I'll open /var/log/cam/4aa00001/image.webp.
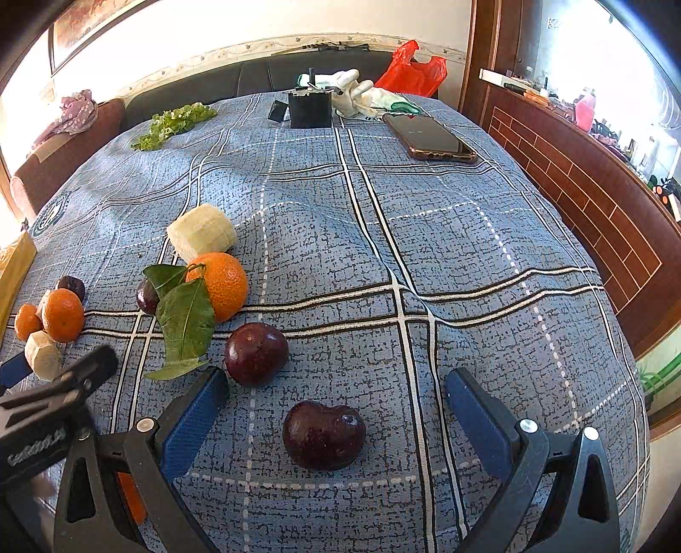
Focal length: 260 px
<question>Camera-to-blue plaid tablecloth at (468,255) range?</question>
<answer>14.4 cm.</answer>
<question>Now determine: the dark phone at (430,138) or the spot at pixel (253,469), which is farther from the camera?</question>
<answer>The dark phone at (430,138).</answer>
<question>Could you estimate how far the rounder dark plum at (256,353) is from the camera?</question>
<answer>9.8 cm.</answer>
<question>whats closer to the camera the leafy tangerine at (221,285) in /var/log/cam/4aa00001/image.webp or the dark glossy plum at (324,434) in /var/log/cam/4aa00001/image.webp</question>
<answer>The dark glossy plum.</answer>
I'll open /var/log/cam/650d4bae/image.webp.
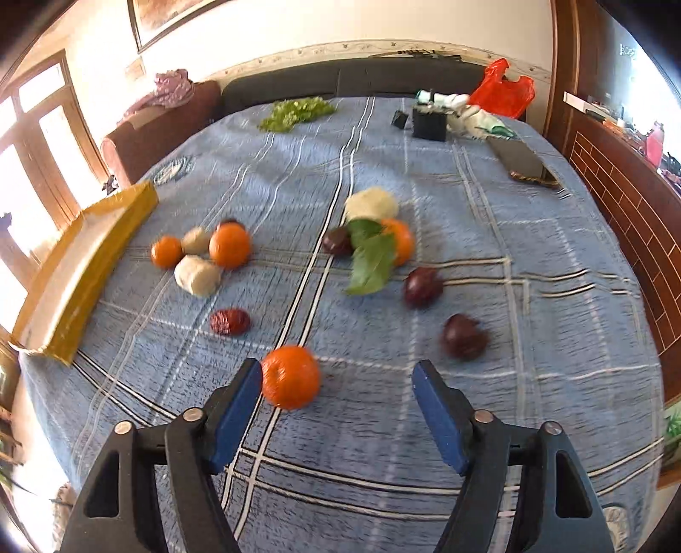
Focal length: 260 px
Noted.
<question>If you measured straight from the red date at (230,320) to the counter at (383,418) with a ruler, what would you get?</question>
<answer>11.7 cm.</answer>
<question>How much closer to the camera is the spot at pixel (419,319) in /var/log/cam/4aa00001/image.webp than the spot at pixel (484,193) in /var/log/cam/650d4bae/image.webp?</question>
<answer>12.2 cm.</answer>
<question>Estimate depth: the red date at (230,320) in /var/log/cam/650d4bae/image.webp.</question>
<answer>16.8 cm.</answer>
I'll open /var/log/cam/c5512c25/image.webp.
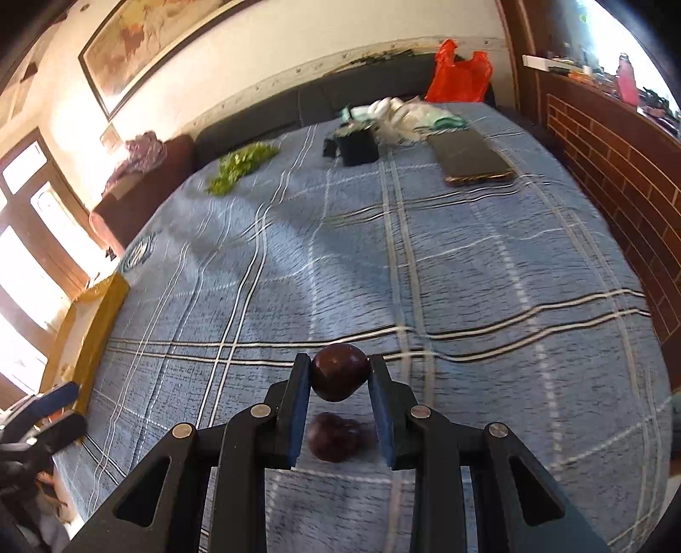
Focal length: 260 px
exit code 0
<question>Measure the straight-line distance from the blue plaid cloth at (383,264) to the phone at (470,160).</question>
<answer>17.7 cm.</answer>
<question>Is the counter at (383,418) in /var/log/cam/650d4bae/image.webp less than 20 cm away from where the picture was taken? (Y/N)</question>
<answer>Y.</answer>
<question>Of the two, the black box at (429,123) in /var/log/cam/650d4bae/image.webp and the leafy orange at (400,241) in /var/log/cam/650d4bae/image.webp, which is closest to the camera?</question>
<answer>The leafy orange.</answer>
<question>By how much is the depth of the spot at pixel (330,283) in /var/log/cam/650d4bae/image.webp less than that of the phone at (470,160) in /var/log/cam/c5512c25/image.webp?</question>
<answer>4.7 cm.</answer>
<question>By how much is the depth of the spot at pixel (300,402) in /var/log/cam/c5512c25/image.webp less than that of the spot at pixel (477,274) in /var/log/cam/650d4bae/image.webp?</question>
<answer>8.4 cm.</answer>
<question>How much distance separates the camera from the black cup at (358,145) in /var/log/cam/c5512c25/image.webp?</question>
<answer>31.2 cm.</answer>
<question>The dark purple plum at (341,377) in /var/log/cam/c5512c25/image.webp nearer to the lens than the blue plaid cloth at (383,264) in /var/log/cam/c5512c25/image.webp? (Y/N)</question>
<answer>Y.</answer>
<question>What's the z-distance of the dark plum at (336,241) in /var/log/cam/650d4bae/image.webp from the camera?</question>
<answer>19.4 cm.</answer>
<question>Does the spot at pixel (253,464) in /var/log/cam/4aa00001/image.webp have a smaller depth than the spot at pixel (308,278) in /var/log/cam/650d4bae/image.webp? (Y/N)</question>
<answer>Y.</answer>
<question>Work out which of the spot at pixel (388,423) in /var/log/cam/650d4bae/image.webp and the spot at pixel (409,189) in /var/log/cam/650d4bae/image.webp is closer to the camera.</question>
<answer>The spot at pixel (388,423) in /var/log/cam/650d4bae/image.webp.</answer>
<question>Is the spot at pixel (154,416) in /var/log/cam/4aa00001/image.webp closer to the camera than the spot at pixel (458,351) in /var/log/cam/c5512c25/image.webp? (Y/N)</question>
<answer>Y.</answer>
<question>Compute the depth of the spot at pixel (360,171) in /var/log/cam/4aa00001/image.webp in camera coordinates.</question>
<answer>20.9 cm.</answer>
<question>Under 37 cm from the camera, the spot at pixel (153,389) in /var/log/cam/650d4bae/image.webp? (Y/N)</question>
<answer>Y.</answer>
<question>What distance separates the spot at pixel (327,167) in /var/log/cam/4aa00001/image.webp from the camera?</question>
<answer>21.7 cm.</answer>
